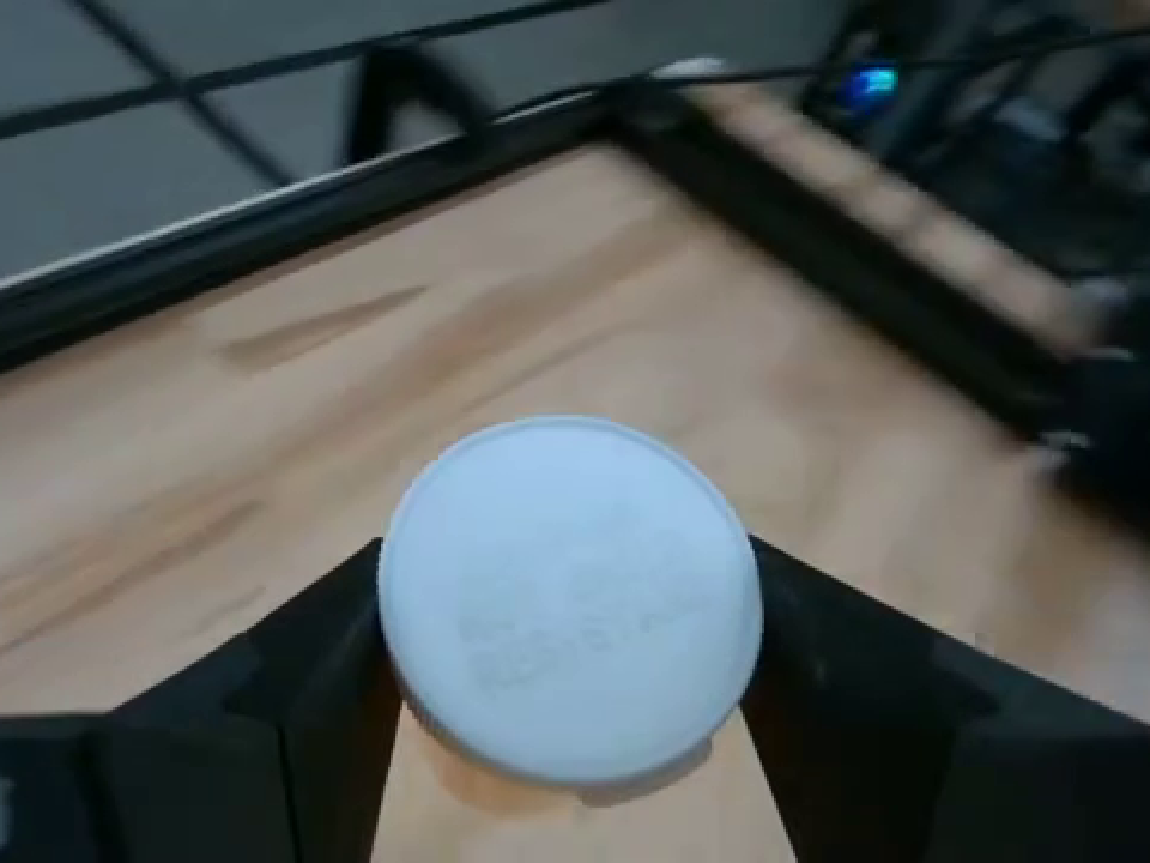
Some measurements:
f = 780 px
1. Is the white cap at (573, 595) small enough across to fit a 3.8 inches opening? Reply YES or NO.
YES
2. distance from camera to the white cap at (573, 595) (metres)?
roughly 0.085 metres
